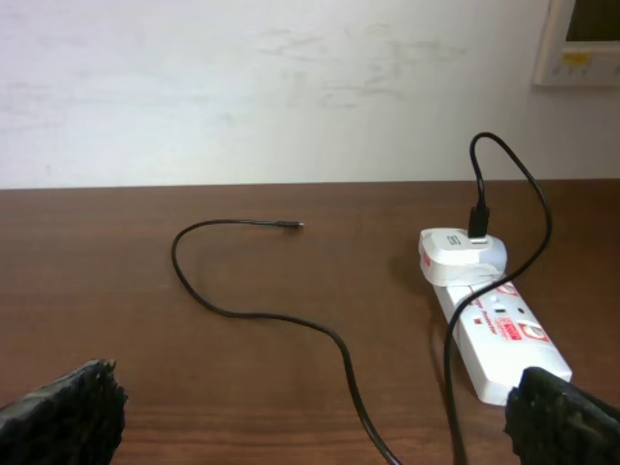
1. is pixel (359,246) behind pixel (71,102) depth-wise
Yes or no?
no
2. Which is the more faraway one, pixel (225,163) or pixel (13,317)?
pixel (225,163)
3. Length of the straight line joining pixel (353,305) and pixel (581,129) (m)? Just the number.
0.469
4. Looking at this photo, what's the depth of pixel (581,129) (m)? Just the number.
0.597
5. Which has the larger distance to the camera, pixel (295,194) or pixel (353,305)?
pixel (295,194)
